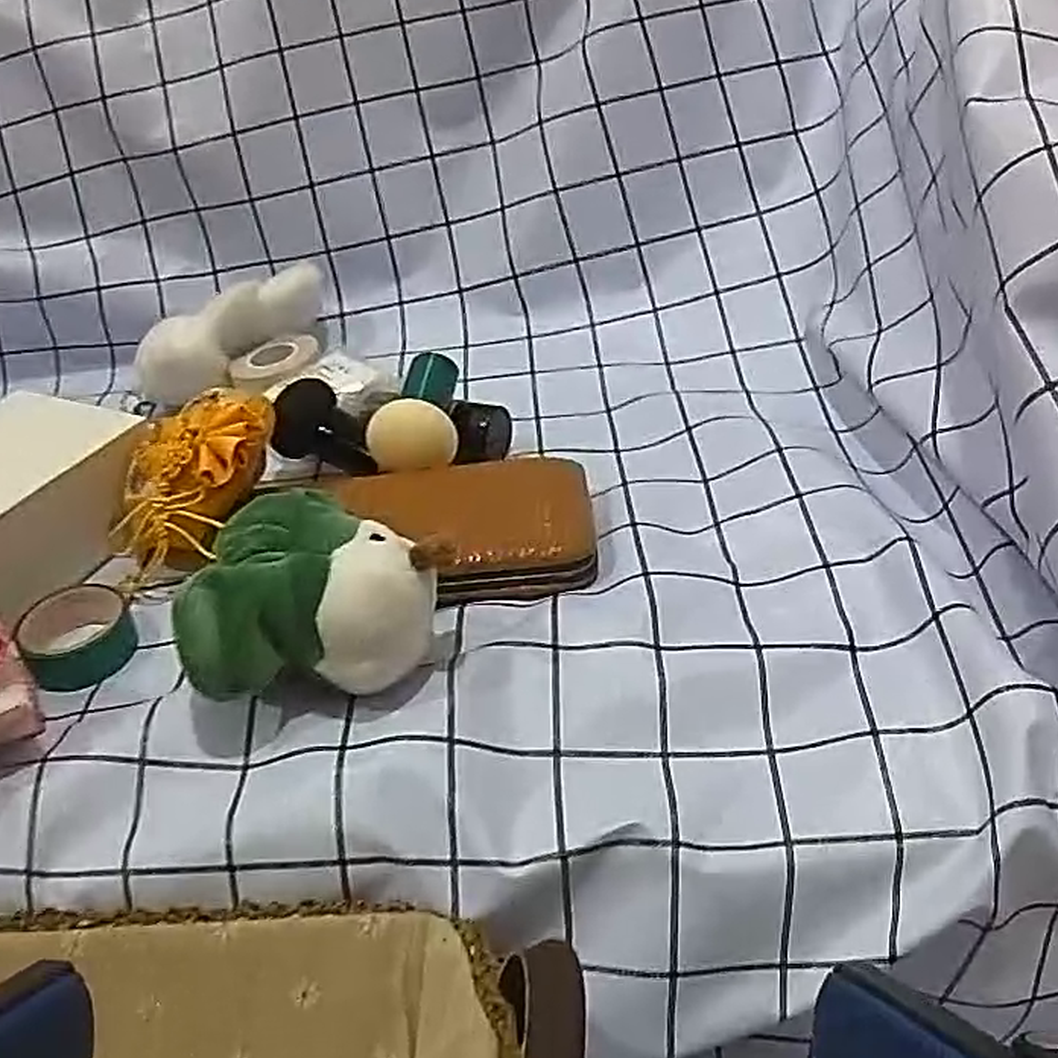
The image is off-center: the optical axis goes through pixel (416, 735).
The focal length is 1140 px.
[request] With the camera at the origin and axes x right, y down, z forward, what are the coordinates of the plush toy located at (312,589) in mm?
[reply] (-47, -32, 344)
